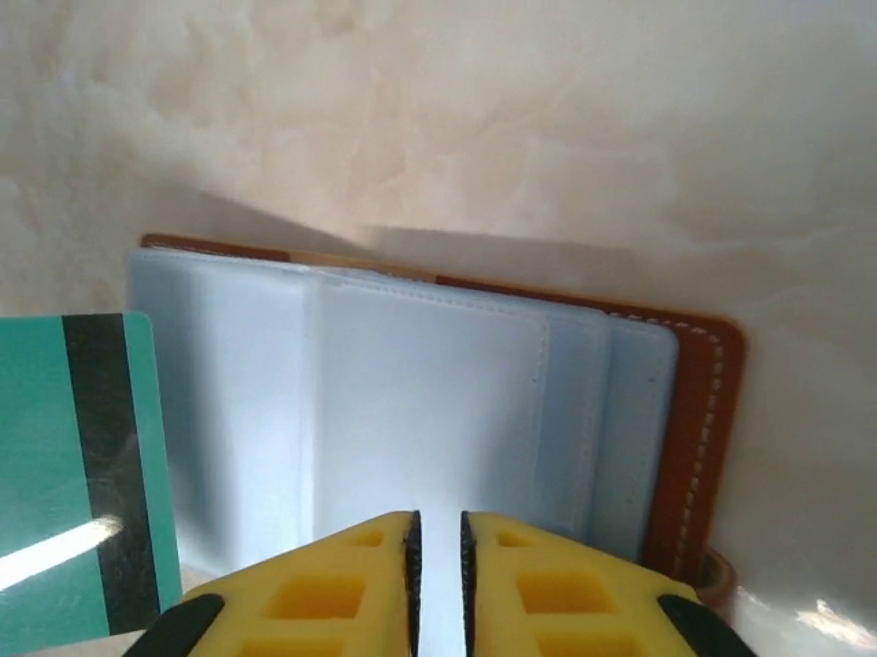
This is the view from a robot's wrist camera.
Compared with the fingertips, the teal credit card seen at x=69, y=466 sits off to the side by 9 cm left.
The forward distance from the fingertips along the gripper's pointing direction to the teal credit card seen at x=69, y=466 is 3 cm.
